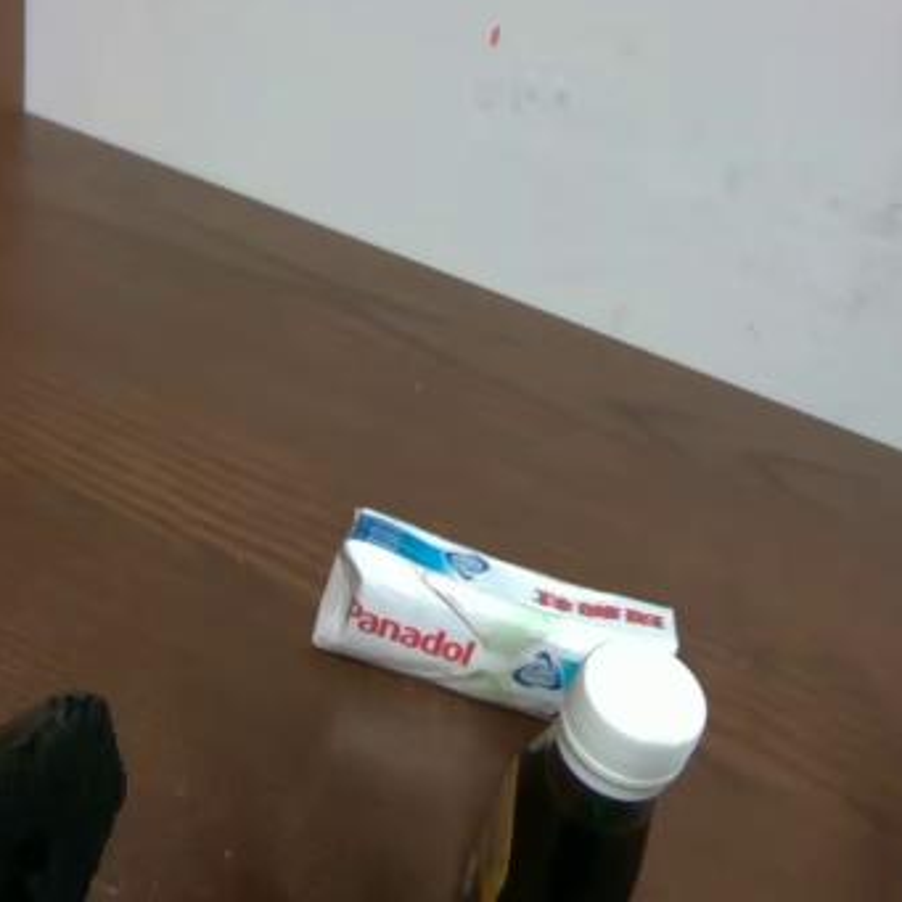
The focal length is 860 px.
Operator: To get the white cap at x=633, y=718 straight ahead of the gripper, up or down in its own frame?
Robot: Down.
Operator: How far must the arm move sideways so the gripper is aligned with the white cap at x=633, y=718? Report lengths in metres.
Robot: Right by 0.028 metres.
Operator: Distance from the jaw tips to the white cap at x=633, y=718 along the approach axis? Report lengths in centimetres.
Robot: Approximately 6.6 centimetres.
